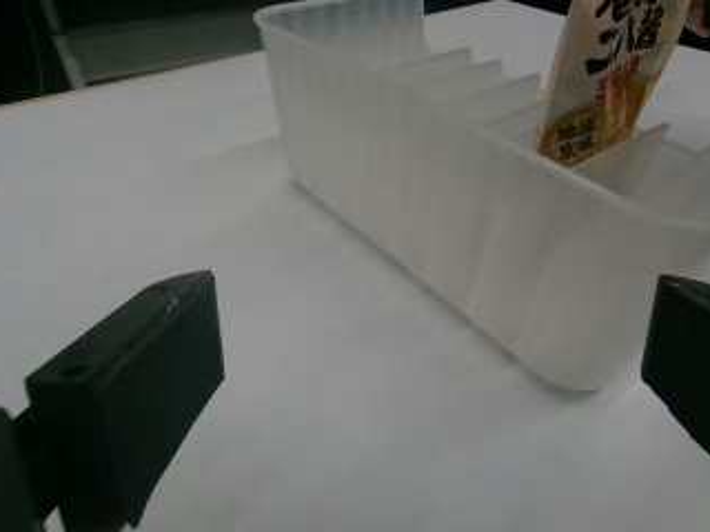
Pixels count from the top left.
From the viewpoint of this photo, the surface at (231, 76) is 0.430 meters away.
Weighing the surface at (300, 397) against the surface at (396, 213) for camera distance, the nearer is the surface at (300, 397).
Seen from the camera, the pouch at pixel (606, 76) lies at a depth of 0.191 meters.
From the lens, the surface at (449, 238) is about 0.197 meters away.
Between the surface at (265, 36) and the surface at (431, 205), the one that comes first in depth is the surface at (431, 205).
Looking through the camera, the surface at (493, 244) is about 0.177 meters away.
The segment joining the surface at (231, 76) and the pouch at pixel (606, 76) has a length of 0.331 meters.
